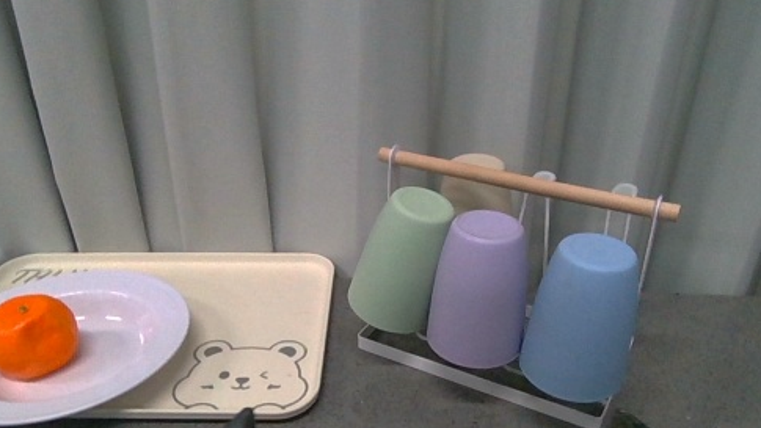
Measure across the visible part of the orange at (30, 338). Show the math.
Actual span ≈ 7.3 cm
Opposite edges: (16, 296), (43, 375)
Span in the image = √((43 - 16)² + (375 - 296)²) = 83 px
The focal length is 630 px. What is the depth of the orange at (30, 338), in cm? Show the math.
Depth = focal length × actual span / span in the image = 630 × 7.3 / 83 = 55.4 cm
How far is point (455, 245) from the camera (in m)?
0.459
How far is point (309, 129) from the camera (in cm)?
64.0
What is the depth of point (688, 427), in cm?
50.1
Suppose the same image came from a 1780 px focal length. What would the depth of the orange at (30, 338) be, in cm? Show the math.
Depth = focal length × actual span / span in the image = 1780 × 7.3 / 83 = 156.6 cm
